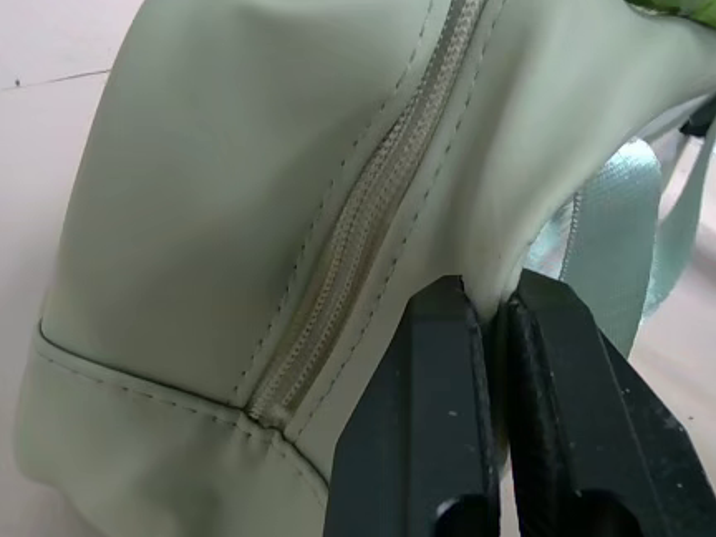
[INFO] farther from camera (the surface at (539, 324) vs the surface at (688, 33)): The surface at (688, 33).
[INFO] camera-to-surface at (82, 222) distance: 119 mm.
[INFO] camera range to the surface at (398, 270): 106 mm.
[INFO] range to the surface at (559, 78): 100 mm.
